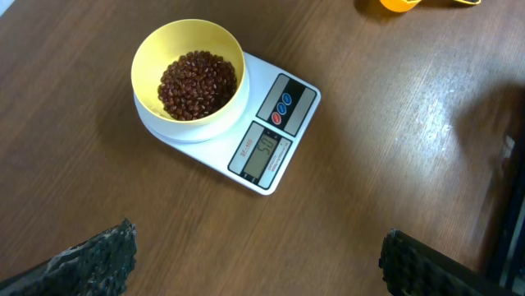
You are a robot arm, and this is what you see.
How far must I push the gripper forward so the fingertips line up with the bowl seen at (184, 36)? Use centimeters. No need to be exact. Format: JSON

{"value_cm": 26}

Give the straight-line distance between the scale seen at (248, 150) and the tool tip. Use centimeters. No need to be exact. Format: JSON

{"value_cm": 23}

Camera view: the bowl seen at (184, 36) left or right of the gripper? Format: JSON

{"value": "left"}

